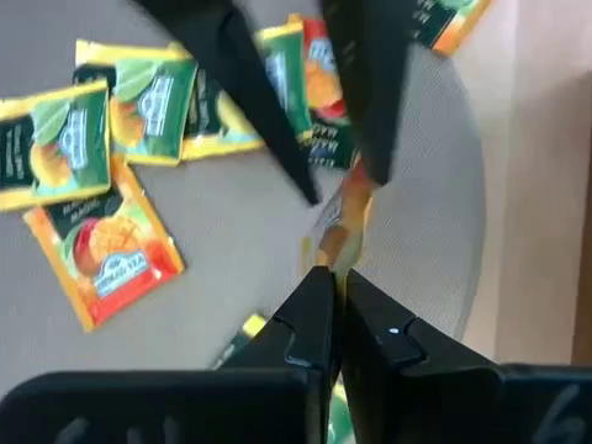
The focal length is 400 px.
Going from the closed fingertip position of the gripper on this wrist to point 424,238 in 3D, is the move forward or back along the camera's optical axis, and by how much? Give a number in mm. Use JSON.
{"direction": "forward", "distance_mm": 94}

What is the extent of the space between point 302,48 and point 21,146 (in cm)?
17.1

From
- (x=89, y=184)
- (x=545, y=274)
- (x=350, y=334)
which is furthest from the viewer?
(x=89, y=184)

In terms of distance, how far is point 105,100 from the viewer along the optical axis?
226 mm

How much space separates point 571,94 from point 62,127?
274 millimetres

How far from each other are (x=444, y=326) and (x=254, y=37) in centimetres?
17.0

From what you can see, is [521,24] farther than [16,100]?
No

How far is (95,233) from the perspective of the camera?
222mm

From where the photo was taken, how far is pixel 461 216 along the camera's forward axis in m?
0.20

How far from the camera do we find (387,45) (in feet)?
0.28

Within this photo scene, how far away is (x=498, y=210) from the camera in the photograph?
200mm

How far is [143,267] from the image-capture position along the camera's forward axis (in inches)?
8.57

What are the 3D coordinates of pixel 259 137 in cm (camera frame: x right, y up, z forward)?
(-0.8, 1.9, 9.2)

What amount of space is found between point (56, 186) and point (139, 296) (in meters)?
0.08

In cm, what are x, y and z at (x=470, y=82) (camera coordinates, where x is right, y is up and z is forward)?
(9.1, 7.3, 20.7)

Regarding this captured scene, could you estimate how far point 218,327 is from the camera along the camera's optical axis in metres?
0.21

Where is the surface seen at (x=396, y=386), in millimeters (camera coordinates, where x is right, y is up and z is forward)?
(15, -25, 60)

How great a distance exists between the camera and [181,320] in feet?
0.70

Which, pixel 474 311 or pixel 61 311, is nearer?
pixel 474 311

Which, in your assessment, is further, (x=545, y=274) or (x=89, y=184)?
(x=89, y=184)

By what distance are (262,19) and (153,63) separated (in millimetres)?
66

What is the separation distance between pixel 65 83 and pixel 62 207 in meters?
0.07

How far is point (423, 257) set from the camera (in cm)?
20.3

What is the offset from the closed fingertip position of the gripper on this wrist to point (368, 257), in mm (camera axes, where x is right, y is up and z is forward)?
(25, 0, 97)

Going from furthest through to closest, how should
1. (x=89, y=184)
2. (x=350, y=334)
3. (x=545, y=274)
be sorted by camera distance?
(x=89, y=184)
(x=545, y=274)
(x=350, y=334)

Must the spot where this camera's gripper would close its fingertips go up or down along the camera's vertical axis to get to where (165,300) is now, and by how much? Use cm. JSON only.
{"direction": "down", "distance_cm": 2.4}

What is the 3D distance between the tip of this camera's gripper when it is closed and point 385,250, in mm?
102
